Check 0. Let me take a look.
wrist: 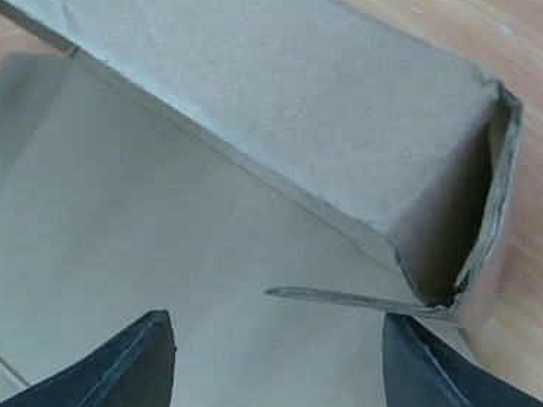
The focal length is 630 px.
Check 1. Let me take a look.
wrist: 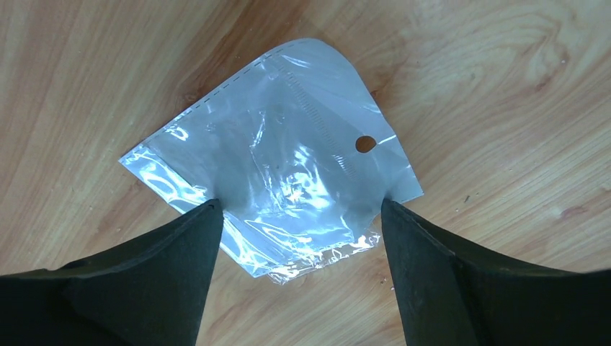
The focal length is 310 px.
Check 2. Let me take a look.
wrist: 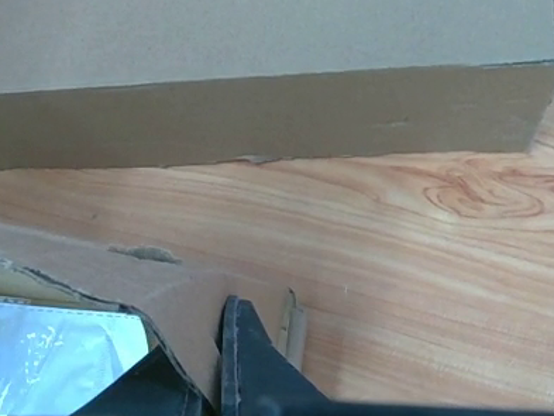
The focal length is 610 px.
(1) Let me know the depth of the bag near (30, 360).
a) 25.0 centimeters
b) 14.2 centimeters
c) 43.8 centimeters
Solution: a
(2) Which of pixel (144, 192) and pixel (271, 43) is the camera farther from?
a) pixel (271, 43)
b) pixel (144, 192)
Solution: b
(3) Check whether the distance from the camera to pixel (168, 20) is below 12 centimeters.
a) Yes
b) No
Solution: b
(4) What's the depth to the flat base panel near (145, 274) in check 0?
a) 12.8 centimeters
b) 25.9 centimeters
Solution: b
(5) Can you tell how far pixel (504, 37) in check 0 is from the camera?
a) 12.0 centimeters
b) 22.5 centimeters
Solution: b
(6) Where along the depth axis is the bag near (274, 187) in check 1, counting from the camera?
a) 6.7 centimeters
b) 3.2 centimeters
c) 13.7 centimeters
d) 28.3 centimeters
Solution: c
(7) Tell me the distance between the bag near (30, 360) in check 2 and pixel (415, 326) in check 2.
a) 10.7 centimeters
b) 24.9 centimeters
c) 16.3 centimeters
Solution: c
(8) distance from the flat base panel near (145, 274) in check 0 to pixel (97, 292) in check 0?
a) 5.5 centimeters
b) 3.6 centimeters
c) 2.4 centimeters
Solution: c
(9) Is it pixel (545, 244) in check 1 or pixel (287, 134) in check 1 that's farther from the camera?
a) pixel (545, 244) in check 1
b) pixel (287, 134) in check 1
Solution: a
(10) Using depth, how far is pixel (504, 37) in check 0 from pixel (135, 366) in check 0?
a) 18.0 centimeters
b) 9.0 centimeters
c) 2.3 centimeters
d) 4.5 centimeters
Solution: a
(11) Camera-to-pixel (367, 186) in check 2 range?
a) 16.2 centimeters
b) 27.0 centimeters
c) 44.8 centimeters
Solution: b
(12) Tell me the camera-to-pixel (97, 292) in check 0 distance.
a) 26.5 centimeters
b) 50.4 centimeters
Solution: a
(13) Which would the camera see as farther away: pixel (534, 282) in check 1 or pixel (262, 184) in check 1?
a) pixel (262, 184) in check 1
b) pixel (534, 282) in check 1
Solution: a
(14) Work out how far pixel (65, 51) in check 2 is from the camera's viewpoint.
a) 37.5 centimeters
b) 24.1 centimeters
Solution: b
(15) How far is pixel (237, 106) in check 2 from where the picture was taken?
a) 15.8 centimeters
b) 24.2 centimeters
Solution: b
